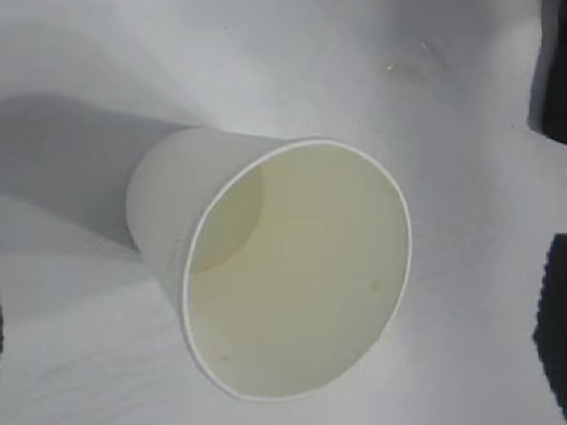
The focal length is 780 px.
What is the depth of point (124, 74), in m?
0.248
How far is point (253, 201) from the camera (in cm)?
27.2
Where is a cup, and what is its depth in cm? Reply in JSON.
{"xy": [274, 242], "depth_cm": 26.4}
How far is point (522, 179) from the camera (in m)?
0.340
